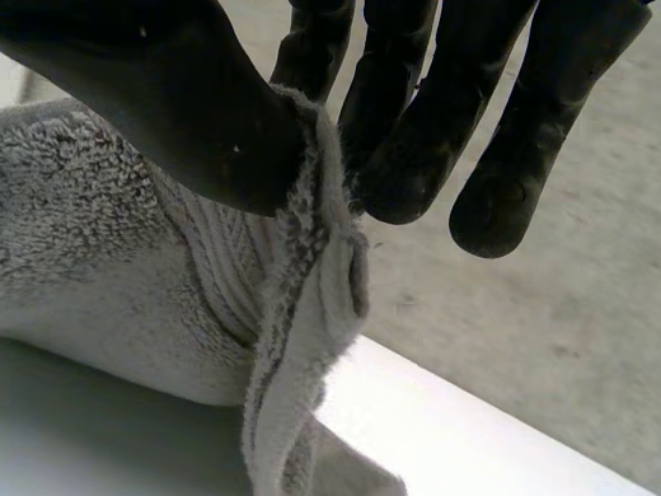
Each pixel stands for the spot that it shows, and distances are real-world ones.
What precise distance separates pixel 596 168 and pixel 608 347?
0.708 feet

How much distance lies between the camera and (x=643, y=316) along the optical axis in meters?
0.583

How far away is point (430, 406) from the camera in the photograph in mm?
584

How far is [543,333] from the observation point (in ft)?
2.051

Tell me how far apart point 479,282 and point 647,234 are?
7.80 inches

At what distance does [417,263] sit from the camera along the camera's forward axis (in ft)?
2.220

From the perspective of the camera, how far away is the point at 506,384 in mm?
646

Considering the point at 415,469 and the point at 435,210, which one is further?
the point at 435,210

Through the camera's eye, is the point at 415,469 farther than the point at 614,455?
No

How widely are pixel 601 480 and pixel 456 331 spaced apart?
23.7 cm

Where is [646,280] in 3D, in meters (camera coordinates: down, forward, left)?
(0.038, 0.579, -0.369)

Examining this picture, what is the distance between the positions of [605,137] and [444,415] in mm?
374

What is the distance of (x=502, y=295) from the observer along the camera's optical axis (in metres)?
0.640

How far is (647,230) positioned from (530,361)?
20.8cm

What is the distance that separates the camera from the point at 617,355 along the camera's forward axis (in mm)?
596

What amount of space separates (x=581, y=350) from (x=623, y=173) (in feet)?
0.712

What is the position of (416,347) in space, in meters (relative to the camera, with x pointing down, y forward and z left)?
(0.137, 0.686, -0.118)

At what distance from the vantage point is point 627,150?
0.576 meters

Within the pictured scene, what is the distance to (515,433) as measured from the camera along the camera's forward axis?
60.0 centimetres

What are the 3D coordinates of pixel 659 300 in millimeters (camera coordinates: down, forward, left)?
(61, 576, -382)
